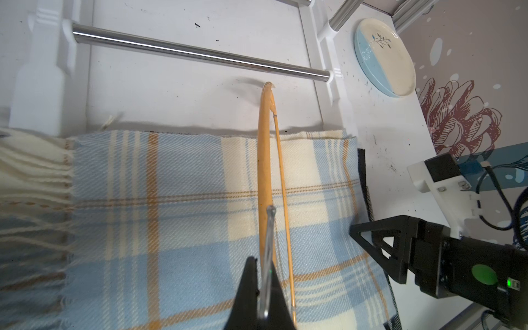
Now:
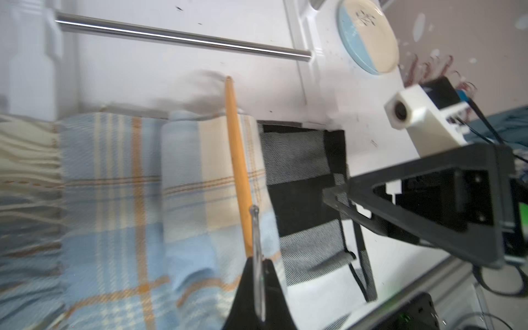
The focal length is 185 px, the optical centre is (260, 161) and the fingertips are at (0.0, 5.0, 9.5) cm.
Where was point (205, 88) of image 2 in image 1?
[219, 103]
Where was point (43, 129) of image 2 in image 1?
[56, 144]
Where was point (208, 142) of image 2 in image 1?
[227, 156]
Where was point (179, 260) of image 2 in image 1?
[194, 293]
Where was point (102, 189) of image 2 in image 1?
[114, 211]
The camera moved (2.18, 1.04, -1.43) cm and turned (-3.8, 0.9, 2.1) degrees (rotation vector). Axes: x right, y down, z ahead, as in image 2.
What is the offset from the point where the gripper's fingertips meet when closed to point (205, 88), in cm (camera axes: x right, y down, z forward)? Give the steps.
In image 1: (219, 103)
Lens distortion: small
Corrected for the turn = (219, 103) rotated by (3.8, -0.9, -2.1) degrees = (213, 91)
Parallax in x = 213 − 205 = 8 px, too small to triangulate
Estimated depth ≈ 27.7 cm
Right of the camera ≈ -8.3 cm
Down from the camera ≈ -10.1 cm
From the fingertips = (right, down, depth) − fingertips = (-8.3, -10.1, 27.7) − (0.0, 5.0, 9.5) = (-8.3, -15.1, 18.2) cm
Would the fingertips close on that exact spot? no
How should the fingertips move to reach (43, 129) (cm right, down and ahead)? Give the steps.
In image 1: (56, 144)
Lens distortion: small, but non-square pixels can throw off triangulation
Estimated depth ≈ 16.5 cm
Right of the camera ≈ -19.4 cm
Down from the camera ≈ -2.7 cm
From the fingertips = (right, down, depth) − fingertips = (-19.4, -2.7, 16.5) − (0.0, 5.0, 9.5) = (-19.4, -7.7, 7.0) cm
Would the fingertips close on that exact spot? no
